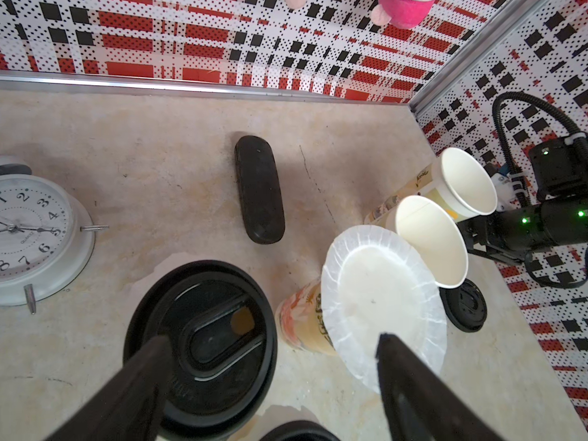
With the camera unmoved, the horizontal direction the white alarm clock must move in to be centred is right.
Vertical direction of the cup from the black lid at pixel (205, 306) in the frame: up
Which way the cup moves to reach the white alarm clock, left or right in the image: left.
